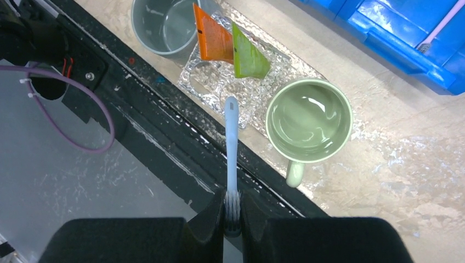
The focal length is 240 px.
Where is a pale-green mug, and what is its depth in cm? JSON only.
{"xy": [308, 113], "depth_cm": 33.1}
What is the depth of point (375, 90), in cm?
31.2
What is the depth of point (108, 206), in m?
0.445
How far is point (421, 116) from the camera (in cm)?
30.4
